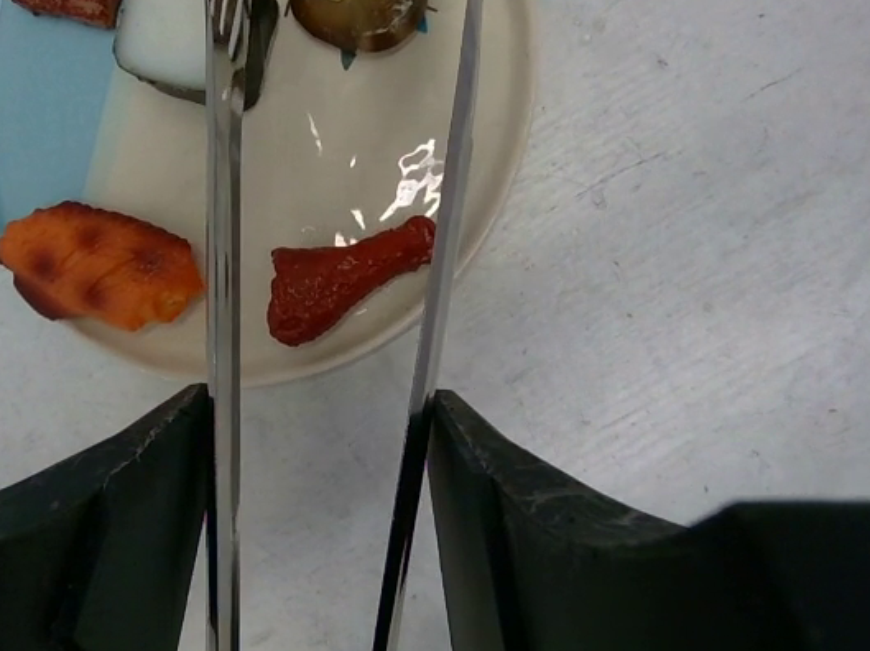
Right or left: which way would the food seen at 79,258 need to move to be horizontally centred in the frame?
Right.
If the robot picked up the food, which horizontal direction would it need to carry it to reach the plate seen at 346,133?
Right.
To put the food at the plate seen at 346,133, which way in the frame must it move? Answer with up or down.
Up.
